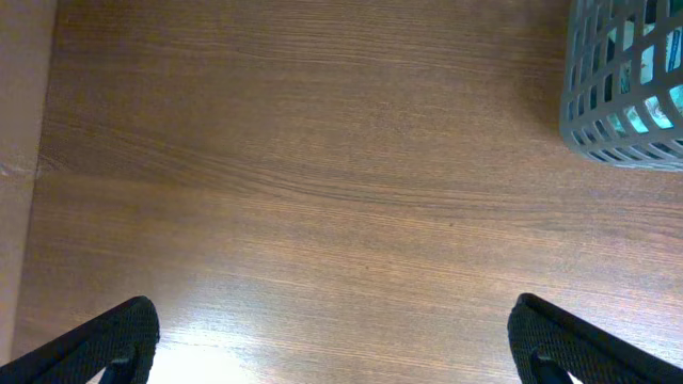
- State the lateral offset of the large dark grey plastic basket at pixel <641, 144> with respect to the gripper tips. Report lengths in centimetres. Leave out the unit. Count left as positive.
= -21.7
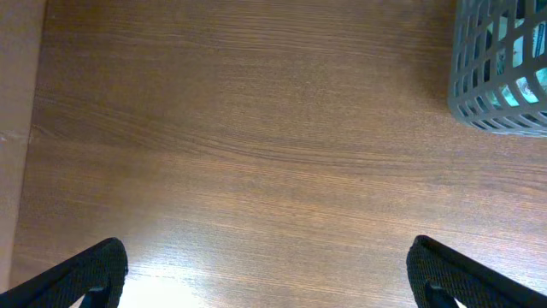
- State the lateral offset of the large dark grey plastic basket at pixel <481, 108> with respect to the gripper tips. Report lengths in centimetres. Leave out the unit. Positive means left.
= -21.7
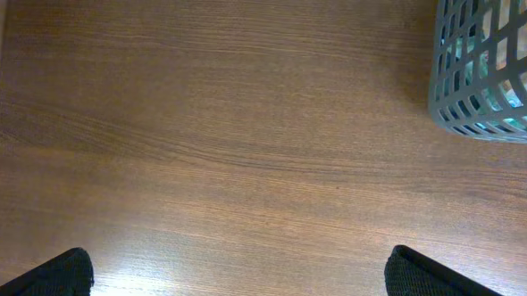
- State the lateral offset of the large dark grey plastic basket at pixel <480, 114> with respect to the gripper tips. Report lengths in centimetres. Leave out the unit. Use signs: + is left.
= -21.3
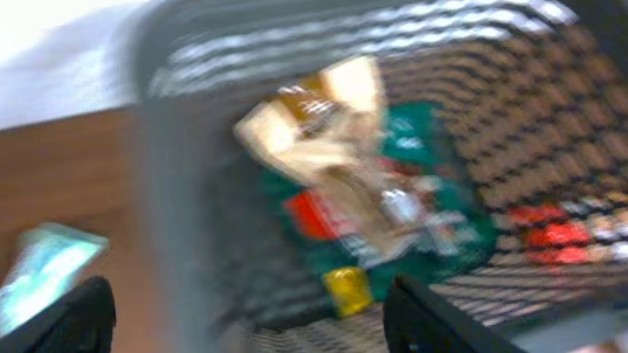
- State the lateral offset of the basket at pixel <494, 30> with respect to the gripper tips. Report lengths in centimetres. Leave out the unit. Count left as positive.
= -25.2
